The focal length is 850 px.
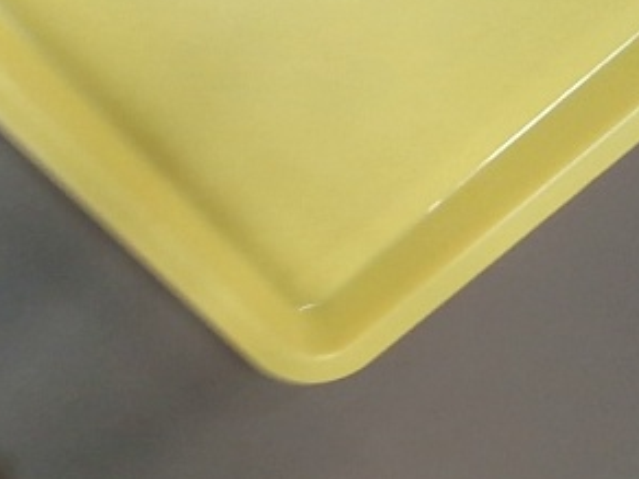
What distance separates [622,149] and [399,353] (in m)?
0.136

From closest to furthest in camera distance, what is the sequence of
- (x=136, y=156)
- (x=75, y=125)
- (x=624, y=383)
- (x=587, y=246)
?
(x=75, y=125)
(x=136, y=156)
(x=587, y=246)
(x=624, y=383)

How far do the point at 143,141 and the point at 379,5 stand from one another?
0.362 ft

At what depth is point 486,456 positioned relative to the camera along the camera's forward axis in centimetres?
44.3

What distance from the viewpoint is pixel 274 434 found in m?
0.414

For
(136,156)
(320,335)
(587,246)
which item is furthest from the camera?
(587,246)

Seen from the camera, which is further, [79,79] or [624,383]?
[624,383]

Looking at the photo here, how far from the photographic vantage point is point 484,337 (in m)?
0.416

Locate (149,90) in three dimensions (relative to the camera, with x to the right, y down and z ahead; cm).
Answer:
(-6.9, -5.9, 34.4)

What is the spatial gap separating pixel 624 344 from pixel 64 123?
292 millimetres

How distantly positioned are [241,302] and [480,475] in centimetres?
17.8

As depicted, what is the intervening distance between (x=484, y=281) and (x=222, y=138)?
142 mm

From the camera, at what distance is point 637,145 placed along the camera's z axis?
393 mm

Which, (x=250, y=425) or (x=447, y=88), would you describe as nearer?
(x=447, y=88)

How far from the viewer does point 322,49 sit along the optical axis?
13.80 inches

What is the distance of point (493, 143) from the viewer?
0.380 metres

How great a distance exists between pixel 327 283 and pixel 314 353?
1.42 inches

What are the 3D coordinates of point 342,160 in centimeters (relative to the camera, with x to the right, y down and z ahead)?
(1.0, -3.3, 37.0)

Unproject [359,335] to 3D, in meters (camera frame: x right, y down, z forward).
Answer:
(0.017, 0.043, 0.371)

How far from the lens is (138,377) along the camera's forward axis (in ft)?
1.276

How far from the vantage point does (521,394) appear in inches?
17.03

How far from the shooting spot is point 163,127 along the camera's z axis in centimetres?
35.0

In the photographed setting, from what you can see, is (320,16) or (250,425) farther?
(250,425)
